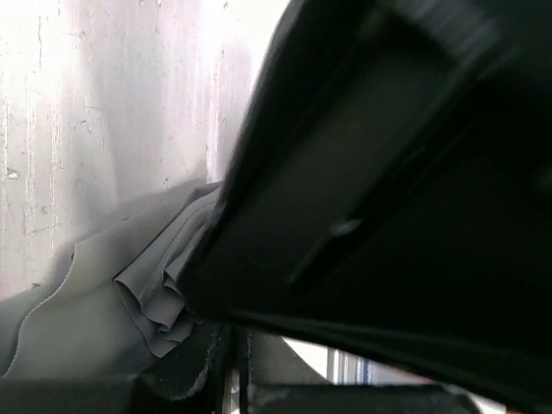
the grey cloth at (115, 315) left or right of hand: Left.
